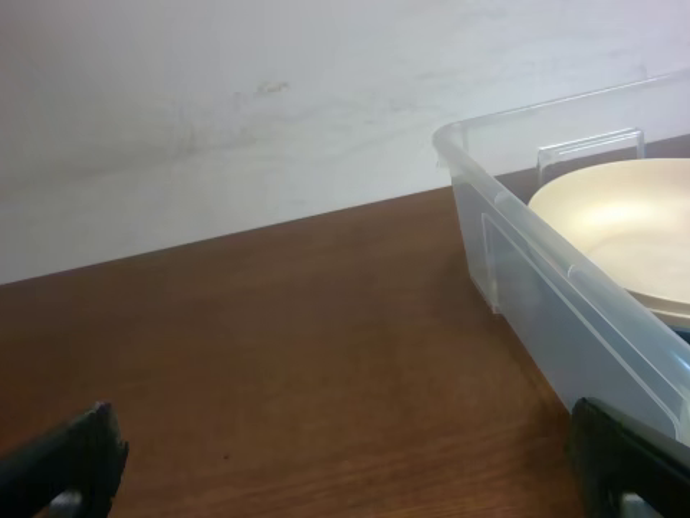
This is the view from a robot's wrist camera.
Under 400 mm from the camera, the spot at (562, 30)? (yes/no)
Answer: no
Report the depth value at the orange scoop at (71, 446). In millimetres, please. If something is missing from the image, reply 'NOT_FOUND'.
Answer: NOT_FOUND
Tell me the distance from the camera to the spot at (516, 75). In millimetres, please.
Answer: 572 mm
